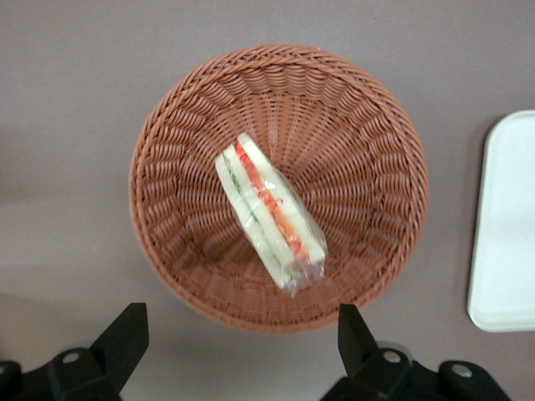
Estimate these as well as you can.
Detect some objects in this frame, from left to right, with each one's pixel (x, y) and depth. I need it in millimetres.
wrapped sandwich: [286, 238]; 262 mm
brown wicker basket: [354, 155]; 344 mm
white plastic tray: [501, 296]; 401 mm

